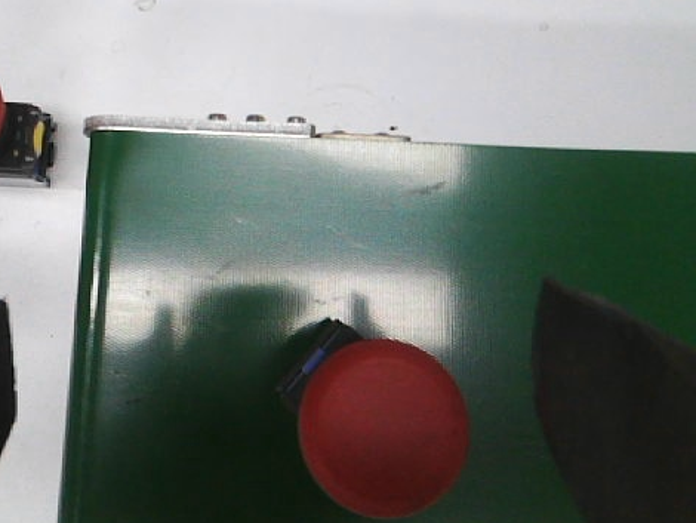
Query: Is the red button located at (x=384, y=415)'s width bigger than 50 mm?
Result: Nope
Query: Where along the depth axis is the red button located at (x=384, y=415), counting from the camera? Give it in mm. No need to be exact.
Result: 164
